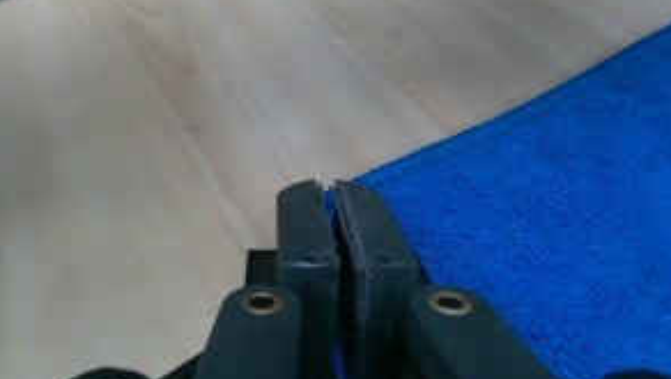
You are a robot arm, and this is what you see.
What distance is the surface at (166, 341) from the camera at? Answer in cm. 12.7 centimetres.
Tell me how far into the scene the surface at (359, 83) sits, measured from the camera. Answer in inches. 6.8 inches.
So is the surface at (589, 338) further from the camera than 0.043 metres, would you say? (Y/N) Y.
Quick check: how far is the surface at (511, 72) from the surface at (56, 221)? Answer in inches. 6.1 inches.
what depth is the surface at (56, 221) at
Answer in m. 0.149 metres.
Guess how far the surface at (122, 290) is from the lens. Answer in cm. 13.5 centimetres.
